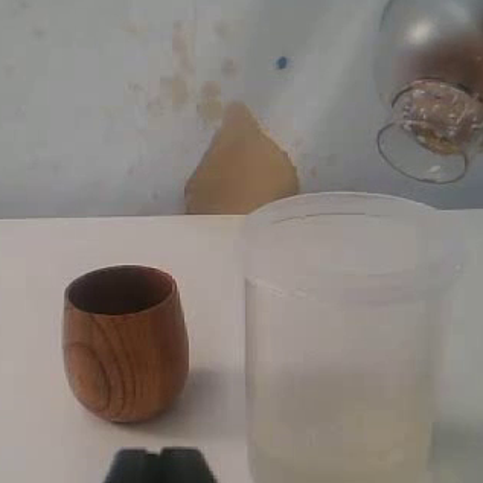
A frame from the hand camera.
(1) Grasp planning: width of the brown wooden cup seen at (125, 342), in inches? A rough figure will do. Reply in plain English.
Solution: The brown wooden cup seen at (125, 342) is roughly 3 in across.
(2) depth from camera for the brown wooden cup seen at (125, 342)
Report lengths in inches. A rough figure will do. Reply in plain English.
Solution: The estimated depth of the brown wooden cup seen at (125, 342) from the camera is 16 in.
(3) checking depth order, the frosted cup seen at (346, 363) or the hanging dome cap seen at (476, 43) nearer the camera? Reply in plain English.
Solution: Of the frosted cup seen at (346, 363) and the hanging dome cap seen at (476, 43), the shallower in depth is the hanging dome cap.
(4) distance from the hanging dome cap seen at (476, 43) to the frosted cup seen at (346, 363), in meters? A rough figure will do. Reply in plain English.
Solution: Going straight from the hanging dome cap seen at (476, 43) to the frosted cup seen at (346, 363) covers 0.13 m.
